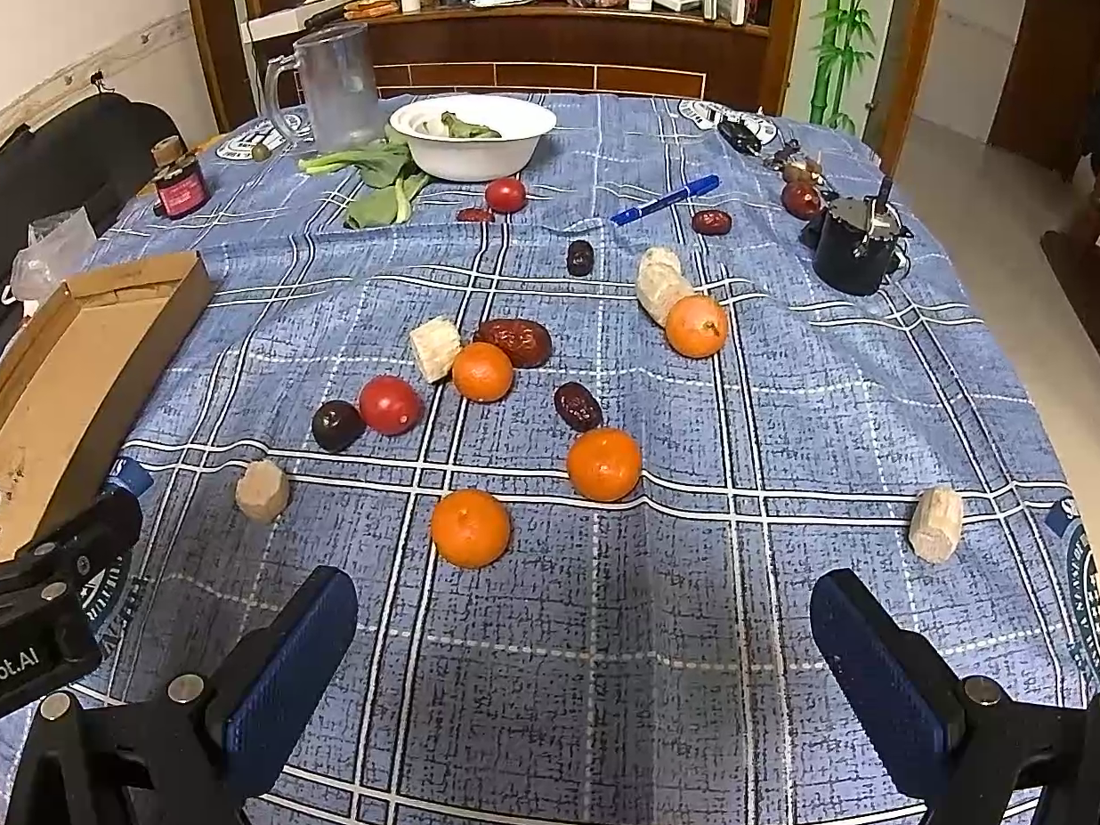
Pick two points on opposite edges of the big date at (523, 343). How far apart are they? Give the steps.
True size ≈ 4.0 cm
Endpoints: (488, 320), (548, 359)
Size in pixels = sqrt((548 - 488)^2 + (359 - 320)^2) = 72 px
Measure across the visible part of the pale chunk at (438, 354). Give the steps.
True size ≈ 3.3 cm
Endpoints: (427, 321), (447, 378)
Size in pixels = sqrt((447 - 427)^2 + (378 - 321)^2) = 60 px
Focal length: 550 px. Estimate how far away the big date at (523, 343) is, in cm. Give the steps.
Distance = focal length * true size / size in pixels = 550 * 4.0 / 72 = 30.6 cm
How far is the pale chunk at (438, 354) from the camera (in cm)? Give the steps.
Distance = focal length * true size / size in pixels = 550 * 3.3 / 60 = 30.2 cm
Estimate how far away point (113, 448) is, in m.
0.249
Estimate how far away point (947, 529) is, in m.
0.211
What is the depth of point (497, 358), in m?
0.280
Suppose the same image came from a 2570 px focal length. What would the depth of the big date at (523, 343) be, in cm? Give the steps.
Distance = focal length * true size / size in pixels = 2570 * 4.0 / 72 = 142.8 cm
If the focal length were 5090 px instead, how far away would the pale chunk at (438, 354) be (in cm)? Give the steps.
Distance = focal length * true size / size in pixels = 5090 * 3.3 / 60 = 279.9 cm
